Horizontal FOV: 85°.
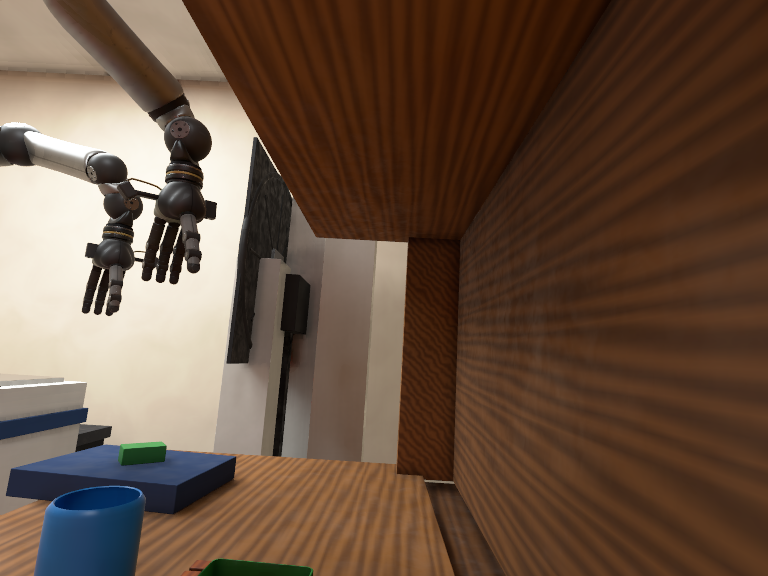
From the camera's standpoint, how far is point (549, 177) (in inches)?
21.23

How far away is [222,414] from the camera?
1.588 meters

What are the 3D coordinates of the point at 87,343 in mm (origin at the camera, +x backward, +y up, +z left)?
(-2668, -353, 1888)

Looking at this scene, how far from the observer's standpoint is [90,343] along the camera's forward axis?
8.755ft

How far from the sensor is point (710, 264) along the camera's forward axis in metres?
0.259

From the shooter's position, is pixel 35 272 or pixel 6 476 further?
pixel 35 272

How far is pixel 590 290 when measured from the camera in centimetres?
41.2

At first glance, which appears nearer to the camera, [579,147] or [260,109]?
[579,147]

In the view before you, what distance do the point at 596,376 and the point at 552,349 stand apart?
0.107 m

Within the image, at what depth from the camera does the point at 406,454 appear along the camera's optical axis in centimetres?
111.6

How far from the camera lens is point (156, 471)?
83.5cm

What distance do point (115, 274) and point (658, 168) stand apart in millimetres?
962

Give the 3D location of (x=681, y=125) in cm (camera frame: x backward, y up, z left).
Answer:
(-29.3, 11.4, -20.8)

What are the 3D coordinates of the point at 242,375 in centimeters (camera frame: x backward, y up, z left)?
(-161.2, -33.7, 54.4)

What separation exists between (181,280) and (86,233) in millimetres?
733

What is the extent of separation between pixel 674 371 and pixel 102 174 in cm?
105.3

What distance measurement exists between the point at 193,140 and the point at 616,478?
0.754m

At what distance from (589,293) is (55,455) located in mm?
2096

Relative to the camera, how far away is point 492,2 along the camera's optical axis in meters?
0.414

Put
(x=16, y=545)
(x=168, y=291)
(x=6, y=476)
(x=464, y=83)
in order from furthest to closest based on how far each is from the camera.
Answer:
(x=168, y=291) > (x=6, y=476) > (x=16, y=545) > (x=464, y=83)

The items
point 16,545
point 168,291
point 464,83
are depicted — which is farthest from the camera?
point 168,291

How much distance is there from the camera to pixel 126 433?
2.576 m

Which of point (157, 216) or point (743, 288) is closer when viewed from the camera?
point (743, 288)
